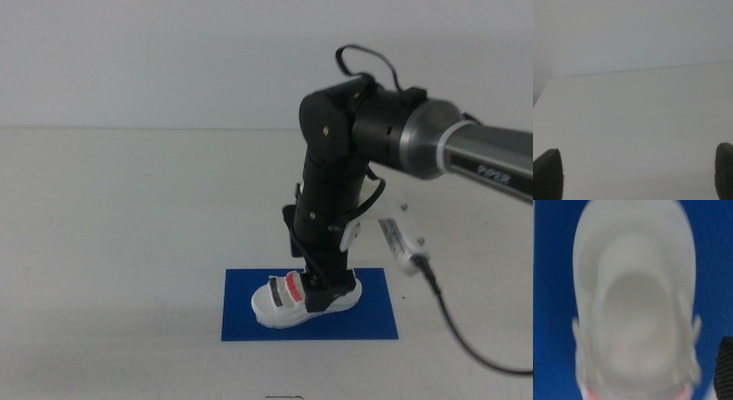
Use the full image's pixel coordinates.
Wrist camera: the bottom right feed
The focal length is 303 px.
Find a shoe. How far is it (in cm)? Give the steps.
Location: (634, 259)
Opposite edges: (574, 290), (694, 290)
Size in pixels = 694 - 574 = 120 px
True size ≈ 5.4 cm
Distance from the camera = focal length * true size / size in pixels = 303 * 5.4 / 120 = 13.6 cm
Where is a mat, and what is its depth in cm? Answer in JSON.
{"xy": [553, 238], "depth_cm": 13.1}
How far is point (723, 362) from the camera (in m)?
0.11
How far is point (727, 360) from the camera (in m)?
0.11
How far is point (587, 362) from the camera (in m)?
0.16
